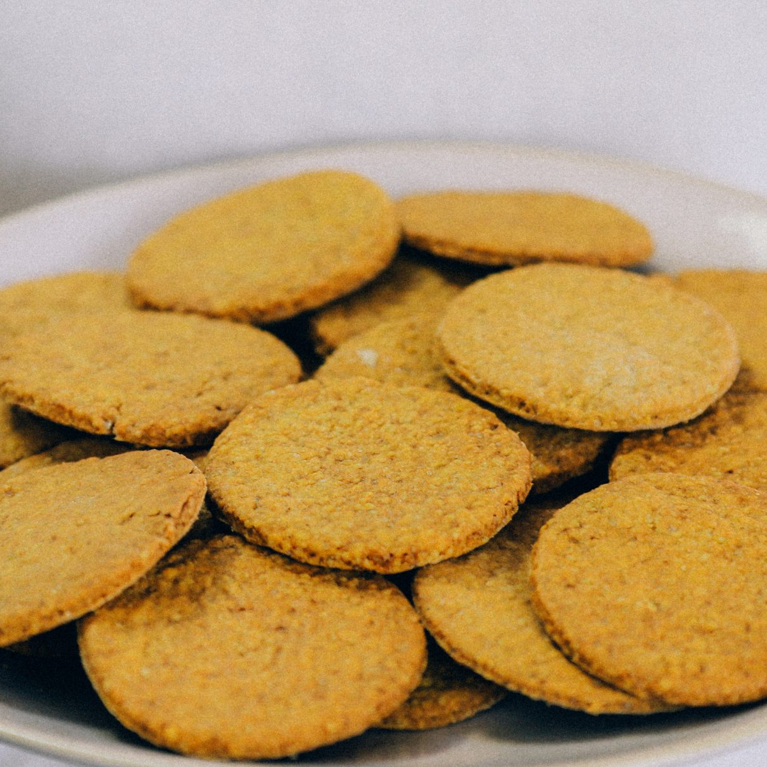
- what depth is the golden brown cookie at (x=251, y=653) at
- 12.7 in
